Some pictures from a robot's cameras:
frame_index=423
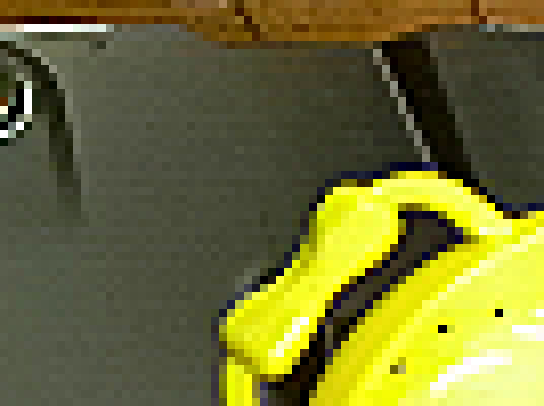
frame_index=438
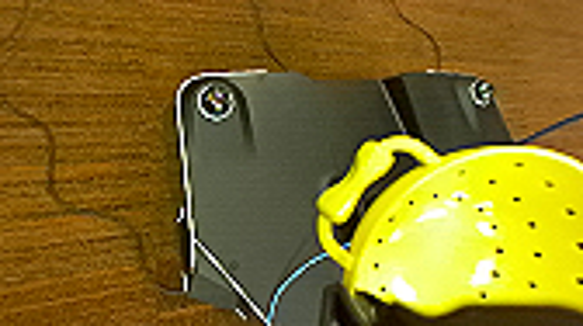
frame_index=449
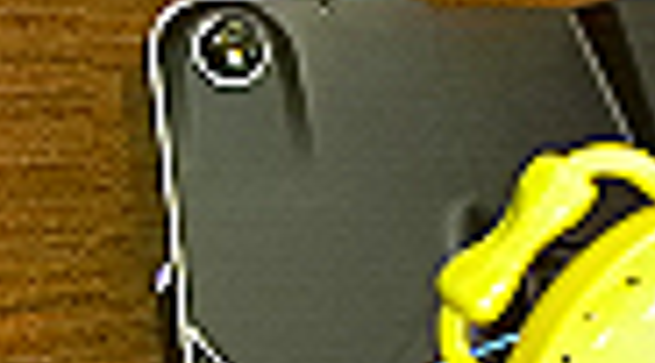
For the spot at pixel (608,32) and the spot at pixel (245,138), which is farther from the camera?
The spot at pixel (608,32).

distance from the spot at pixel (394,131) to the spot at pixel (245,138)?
11.3 centimeters.

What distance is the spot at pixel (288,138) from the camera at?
47.5 centimeters.

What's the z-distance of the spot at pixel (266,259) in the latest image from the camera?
43.8 centimeters.

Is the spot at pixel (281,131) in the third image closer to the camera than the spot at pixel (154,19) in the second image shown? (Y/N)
Y.

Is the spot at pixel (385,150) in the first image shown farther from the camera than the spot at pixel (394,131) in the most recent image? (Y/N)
Y.

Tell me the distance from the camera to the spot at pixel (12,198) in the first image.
44.1 centimeters.

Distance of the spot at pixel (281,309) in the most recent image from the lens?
42.6 centimeters.

